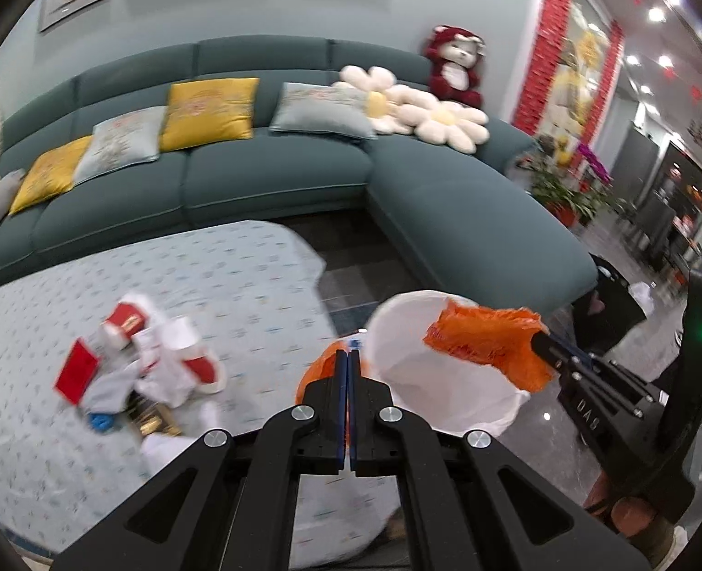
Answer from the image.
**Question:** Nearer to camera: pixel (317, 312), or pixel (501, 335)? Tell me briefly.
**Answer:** Pixel (501, 335), by the look of it.

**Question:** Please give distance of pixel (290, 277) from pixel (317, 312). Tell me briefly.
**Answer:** 83 millimetres

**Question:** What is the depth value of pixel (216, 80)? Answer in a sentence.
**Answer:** The camera is 925 millimetres from pixel (216, 80).

